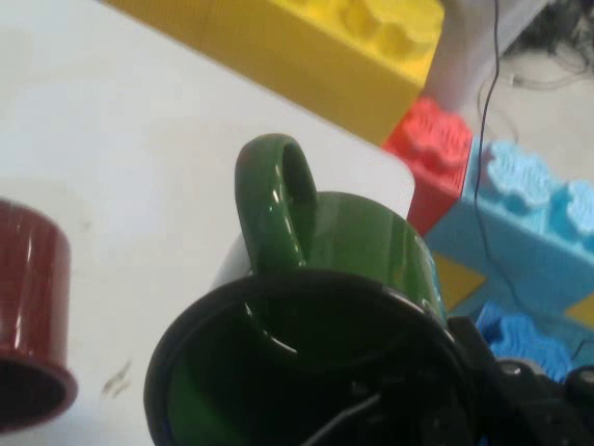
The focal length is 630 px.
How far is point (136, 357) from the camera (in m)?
0.397
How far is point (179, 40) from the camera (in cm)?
87.2
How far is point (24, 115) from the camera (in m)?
0.455
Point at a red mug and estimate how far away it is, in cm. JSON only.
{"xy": [29, 311], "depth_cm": 27.1}
